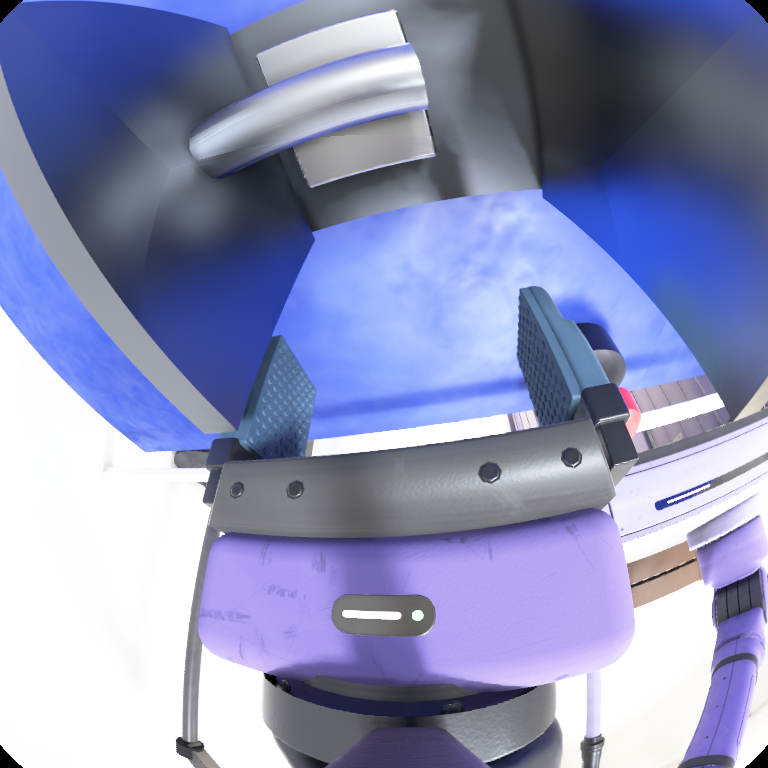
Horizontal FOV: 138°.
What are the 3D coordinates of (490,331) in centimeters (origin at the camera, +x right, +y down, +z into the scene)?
(9.0, -4.4, 25.5)

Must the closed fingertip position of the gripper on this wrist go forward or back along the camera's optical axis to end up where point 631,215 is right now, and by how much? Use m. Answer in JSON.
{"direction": "back", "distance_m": 0.063}

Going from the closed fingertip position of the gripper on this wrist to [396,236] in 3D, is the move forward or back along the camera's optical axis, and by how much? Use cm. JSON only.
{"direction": "forward", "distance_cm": 6.5}

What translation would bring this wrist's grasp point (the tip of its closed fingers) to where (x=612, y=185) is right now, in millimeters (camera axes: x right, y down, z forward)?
(66, -49, -60)

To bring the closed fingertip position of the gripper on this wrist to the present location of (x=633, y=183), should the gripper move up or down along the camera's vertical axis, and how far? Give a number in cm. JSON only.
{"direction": "up", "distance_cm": 4.3}

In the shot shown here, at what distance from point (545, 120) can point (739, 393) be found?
0.131m

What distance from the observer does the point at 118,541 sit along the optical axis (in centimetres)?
40.6

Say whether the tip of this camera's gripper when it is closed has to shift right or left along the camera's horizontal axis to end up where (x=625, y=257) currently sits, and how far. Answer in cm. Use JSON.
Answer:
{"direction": "right", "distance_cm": 7.1}

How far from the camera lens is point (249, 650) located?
0.044m

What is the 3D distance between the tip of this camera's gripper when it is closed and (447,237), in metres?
0.109

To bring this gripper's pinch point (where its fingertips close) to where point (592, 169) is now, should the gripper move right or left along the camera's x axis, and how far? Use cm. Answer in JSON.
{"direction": "right", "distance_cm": 6.6}

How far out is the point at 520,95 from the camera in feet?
0.304

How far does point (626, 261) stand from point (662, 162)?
39 mm

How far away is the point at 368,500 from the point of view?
63 mm

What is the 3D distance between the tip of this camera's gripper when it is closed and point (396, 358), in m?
0.152

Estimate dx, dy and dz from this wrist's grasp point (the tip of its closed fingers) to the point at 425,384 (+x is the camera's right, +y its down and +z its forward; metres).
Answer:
(0.032, 0.017, 0.178)

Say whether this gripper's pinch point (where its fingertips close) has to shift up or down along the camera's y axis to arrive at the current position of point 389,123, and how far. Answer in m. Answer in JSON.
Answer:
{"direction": "up", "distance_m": 0.073}

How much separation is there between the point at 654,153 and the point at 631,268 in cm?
4.0

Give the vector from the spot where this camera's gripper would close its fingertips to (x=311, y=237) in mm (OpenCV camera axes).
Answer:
(-47, -61, 23)

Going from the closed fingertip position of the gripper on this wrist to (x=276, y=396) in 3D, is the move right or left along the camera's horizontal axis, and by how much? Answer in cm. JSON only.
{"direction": "left", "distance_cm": 4.9}
